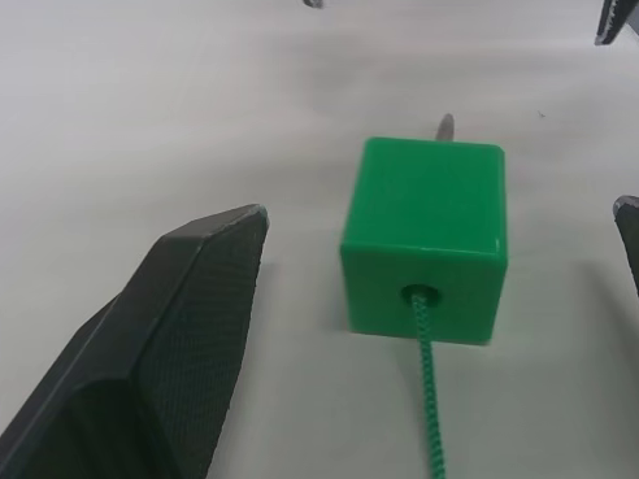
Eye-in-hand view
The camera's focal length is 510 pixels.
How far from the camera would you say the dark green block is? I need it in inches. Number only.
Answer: 3
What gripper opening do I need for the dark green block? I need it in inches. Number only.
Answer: 1
